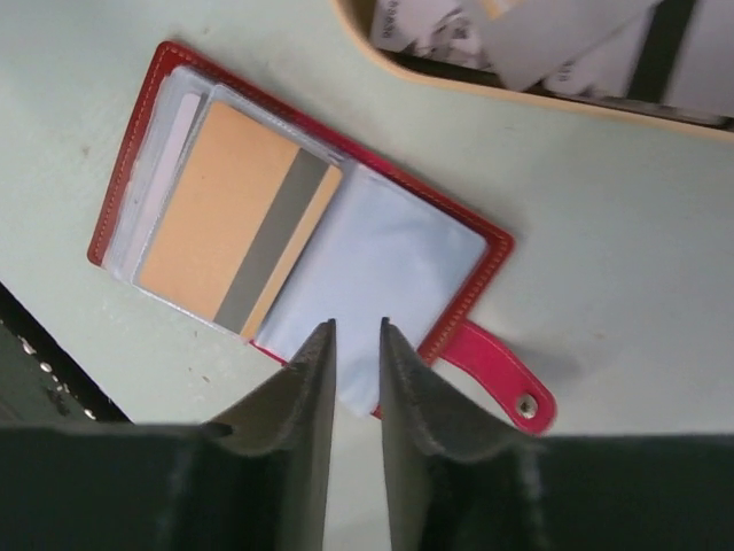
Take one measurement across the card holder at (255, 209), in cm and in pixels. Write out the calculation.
Real size: about 19.4 cm
Opposite edges: (121, 146), (531, 374)
Size in the image = sqrt((531 - 121)^2 + (374 - 146)^2) = 469 px
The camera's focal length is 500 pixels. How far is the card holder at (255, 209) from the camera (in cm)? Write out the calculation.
Distance = focal length * real size / size in the image = 500 * 19.4 / 469 = 20.7 cm
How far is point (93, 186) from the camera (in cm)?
21.9
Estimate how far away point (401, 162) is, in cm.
19.6
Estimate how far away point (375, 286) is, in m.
0.21
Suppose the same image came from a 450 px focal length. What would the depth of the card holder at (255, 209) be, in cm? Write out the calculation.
Distance = focal length * real size / size in the image = 450 * 19.4 / 469 = 18.6 cm
